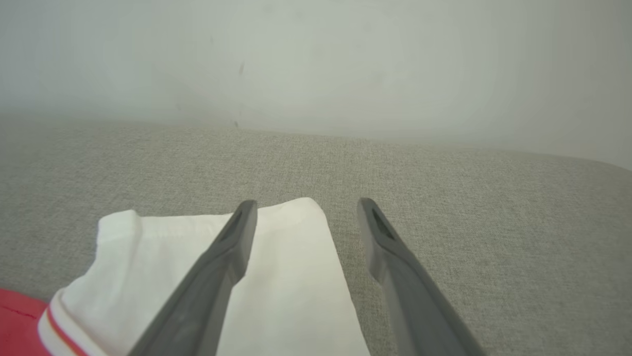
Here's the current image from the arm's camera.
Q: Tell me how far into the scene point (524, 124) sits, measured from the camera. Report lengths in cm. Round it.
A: 35
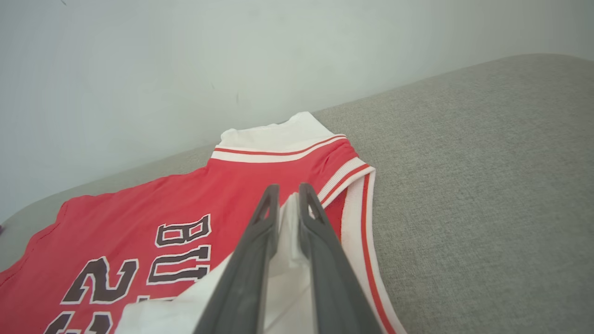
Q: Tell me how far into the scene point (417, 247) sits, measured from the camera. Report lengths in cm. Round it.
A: 15
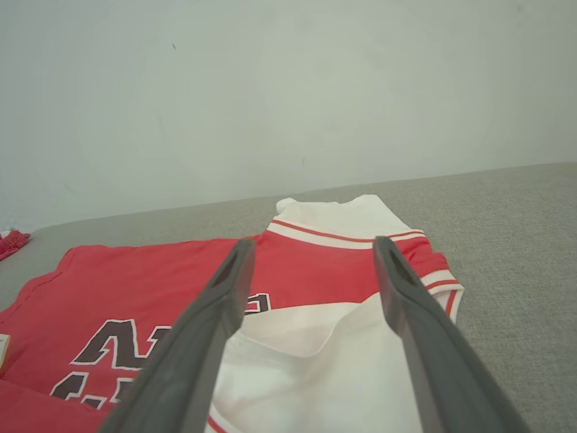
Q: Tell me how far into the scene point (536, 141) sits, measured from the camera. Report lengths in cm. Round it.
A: 49
